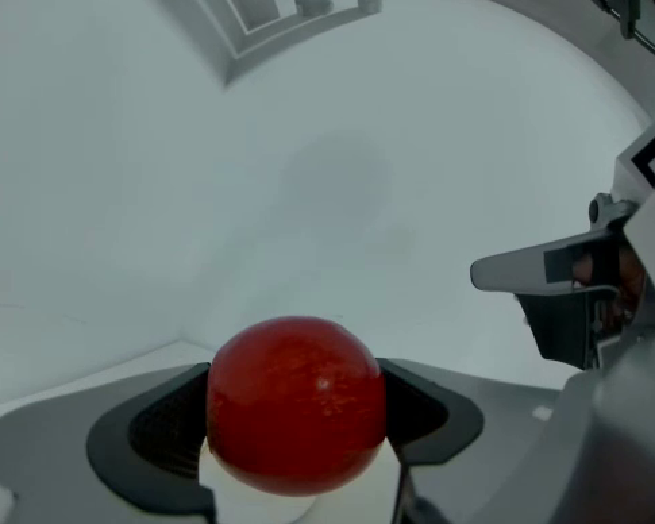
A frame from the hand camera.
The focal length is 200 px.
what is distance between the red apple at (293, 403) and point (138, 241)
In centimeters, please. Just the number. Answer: 49.6
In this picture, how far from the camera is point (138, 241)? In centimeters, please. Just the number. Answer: 33.6
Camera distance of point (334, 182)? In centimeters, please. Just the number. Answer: 45.8
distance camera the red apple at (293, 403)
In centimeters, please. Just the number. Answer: 6.3
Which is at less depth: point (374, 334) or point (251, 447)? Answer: point (251, 447)
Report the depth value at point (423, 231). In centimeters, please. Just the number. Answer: 43.2
